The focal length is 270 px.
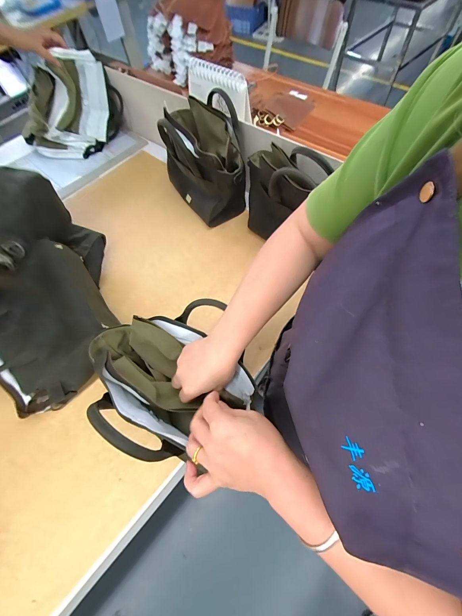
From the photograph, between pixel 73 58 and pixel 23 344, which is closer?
pixel 23 344

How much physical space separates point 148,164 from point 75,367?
0.659 m

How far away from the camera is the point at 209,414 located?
0.957ft

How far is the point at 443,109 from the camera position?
0.555ft

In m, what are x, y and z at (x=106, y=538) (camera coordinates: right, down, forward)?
(-0.201, 0.372, 0.433)

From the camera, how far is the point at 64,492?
474 millimetres

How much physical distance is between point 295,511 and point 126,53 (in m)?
2.718

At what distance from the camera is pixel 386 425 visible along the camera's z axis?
182 millimetres

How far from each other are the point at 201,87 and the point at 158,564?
61.41 inches

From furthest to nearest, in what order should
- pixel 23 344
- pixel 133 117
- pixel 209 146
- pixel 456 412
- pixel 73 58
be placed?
1. pixel 133 117
2. pixel 73 58
3. pixel 209 146
4. pixel 23 344
5. pixel 456 412

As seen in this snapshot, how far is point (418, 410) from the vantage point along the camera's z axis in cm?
16.6

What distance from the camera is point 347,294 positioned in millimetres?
221

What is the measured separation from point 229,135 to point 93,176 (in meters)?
0.521

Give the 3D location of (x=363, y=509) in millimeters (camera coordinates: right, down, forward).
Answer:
(96, 147, 195)

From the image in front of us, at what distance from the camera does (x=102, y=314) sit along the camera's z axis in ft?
1.771

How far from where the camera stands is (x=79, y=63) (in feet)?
2.605

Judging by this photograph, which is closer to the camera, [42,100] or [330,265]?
[330,265]

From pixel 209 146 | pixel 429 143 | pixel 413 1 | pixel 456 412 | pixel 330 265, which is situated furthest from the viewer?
pixel 413 1

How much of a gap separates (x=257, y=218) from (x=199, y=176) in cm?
16.8

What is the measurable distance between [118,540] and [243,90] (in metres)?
0.912

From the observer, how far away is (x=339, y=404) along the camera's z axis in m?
0.211

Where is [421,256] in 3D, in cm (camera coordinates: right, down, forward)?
(11.5, -3.1, 16.2)

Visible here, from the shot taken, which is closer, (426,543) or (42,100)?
(426,543)
